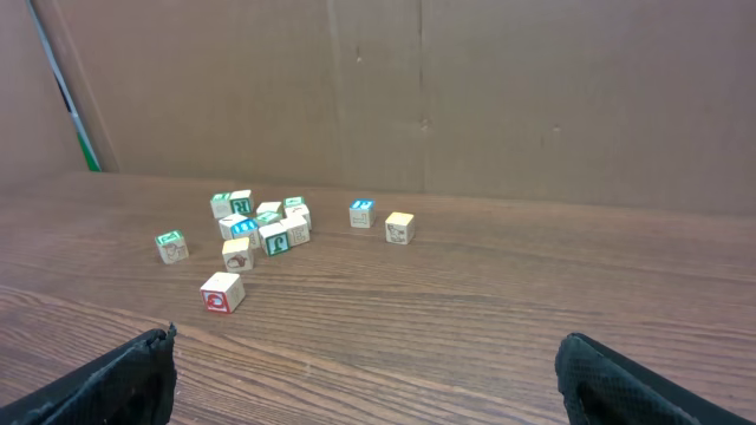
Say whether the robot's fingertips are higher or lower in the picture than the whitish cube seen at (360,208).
The robot's fingertips are lower in the picture.
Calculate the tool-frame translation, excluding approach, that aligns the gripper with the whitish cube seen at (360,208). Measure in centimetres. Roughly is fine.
Move 2 cm to the left and 15 cm down.
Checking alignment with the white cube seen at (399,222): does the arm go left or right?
Easy: right.
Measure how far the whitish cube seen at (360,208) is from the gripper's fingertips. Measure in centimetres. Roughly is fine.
45 cm in a straight line.
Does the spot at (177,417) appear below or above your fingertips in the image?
In the image, the spot at (177,417) is below the fingertips.
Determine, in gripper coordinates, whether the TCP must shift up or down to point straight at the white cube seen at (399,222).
To aim directly at the white cube seen at (399,222), the end effector must shift, in its own frame, down.
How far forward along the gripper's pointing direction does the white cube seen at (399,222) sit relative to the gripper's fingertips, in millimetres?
Something like 371 mm.
